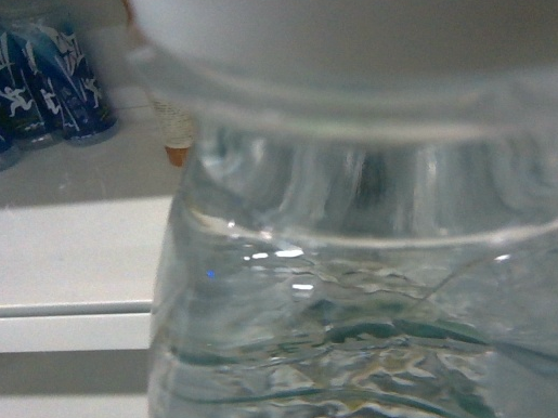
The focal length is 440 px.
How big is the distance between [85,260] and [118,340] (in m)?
0.082

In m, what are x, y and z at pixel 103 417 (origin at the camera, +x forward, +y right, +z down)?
(0.569, -0.231, 0.276)

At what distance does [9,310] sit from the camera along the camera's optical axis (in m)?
0.319

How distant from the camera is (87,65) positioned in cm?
52.8

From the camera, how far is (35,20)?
18.37 inches

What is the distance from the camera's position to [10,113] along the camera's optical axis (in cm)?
53.7

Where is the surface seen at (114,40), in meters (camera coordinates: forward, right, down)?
(0.535, -0.198, -0.203)

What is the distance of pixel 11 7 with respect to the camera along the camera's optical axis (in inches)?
18.28

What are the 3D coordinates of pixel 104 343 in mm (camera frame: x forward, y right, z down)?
(310, -124, 97)

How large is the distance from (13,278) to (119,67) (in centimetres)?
31.1

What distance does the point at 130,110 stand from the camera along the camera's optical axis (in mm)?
589

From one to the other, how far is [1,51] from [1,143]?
0.338 feet

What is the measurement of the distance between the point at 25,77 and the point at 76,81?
68 millimetres

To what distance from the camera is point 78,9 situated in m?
0.516

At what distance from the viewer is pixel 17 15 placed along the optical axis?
0.465 m

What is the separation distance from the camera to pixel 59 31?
1.587 feet

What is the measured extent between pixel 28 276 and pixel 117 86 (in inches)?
12.10

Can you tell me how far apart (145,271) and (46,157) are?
306mm
